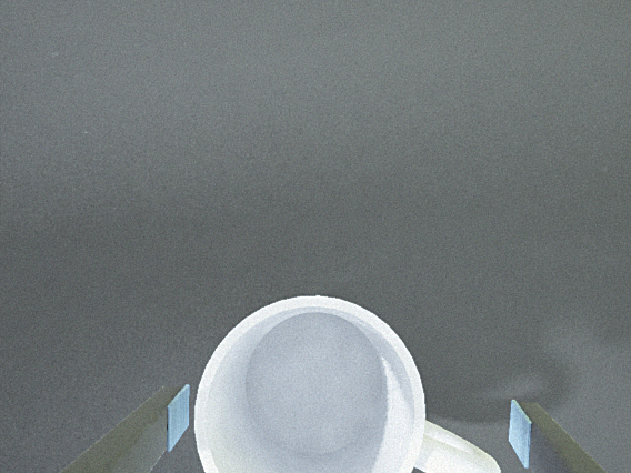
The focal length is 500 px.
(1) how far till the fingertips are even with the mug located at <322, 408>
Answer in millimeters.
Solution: Approximately 60 millimeters.
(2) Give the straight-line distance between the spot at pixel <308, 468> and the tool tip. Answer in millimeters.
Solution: Approximately 55 millimeters.
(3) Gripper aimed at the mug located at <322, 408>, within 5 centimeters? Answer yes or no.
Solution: Yes.
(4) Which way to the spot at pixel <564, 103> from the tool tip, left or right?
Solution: Right.
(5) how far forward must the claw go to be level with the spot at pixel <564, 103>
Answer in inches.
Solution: Approximately 4.5 inches.
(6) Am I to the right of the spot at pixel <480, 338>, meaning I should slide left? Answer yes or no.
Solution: No.
